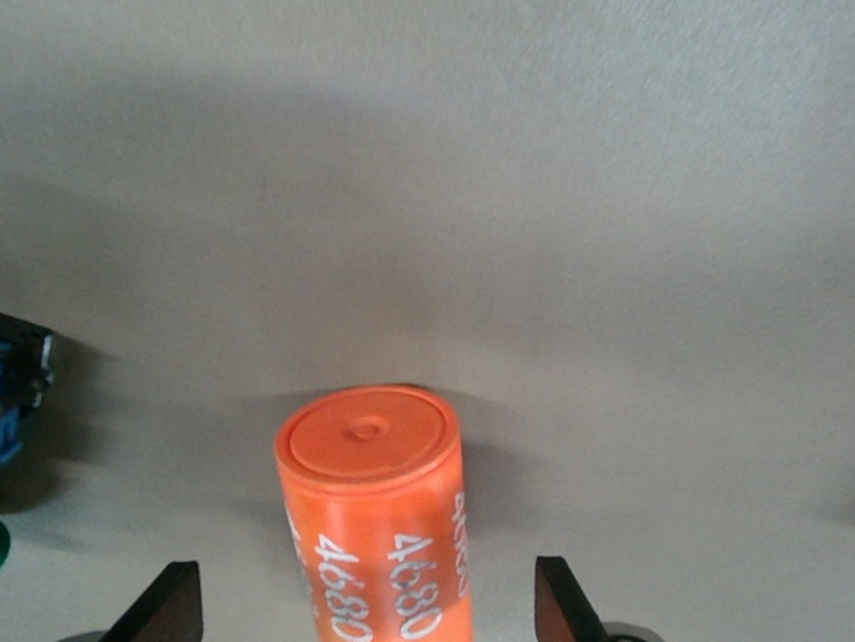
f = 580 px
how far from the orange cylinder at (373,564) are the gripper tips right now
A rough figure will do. around 0.03 metres
